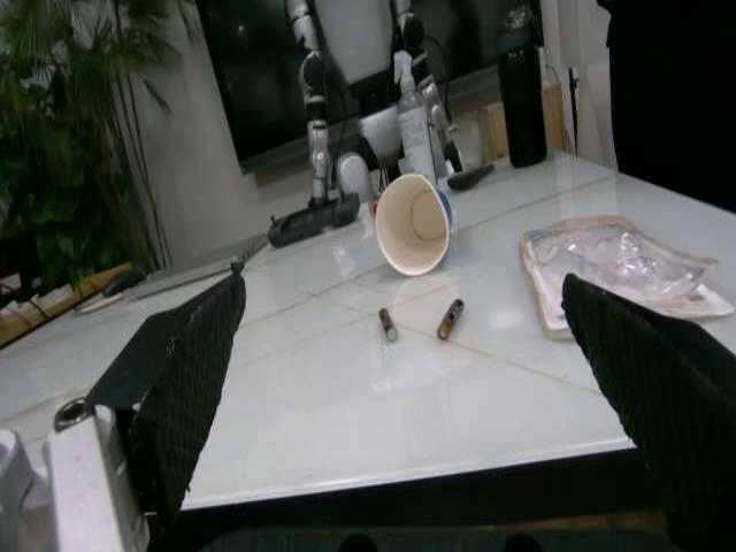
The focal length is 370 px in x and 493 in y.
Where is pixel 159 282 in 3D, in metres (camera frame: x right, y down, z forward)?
(-0.473, 0.005, 0.864)

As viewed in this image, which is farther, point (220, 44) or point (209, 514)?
point (220, 44)

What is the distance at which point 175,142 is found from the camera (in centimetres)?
280.9

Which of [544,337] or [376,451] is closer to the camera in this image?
[376,451]

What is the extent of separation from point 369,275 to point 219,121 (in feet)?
8.49

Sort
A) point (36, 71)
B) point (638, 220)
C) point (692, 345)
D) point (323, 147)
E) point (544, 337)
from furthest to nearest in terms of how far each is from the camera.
point (36, 71), point (323, 147), point (638, 220), point (544, 337), point (692, 345)

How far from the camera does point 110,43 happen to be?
94.45 inches

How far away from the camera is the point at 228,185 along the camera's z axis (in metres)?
2.82

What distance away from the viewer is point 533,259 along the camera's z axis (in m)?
0.36

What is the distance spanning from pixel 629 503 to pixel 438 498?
0.319 feet

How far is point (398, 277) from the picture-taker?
46.3cm

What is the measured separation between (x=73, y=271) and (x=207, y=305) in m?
2.96

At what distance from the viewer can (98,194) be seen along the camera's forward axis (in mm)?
2593

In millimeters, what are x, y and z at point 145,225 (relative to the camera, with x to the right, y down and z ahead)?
(-1634, -300, 2794)

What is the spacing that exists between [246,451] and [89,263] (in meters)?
2.85

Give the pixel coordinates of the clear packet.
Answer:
(615,271)

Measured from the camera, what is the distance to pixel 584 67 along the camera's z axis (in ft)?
5.75

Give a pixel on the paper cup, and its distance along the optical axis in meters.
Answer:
[413, 223], 0.466 meters

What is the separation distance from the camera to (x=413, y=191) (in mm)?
446
